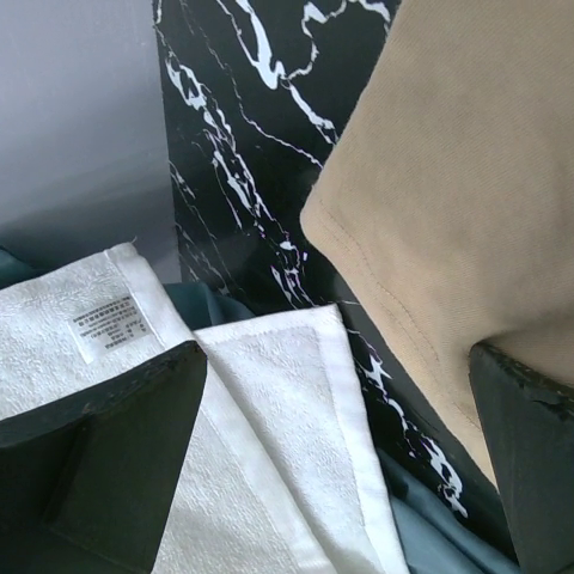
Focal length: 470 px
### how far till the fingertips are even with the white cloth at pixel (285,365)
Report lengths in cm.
4.3cm.

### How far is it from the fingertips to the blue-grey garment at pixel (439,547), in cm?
11.8cm.

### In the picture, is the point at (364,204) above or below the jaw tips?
Above.

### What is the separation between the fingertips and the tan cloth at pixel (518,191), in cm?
7.3cm.

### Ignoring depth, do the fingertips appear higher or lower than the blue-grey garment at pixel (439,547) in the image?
Higher.

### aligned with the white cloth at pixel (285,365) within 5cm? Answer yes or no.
No.

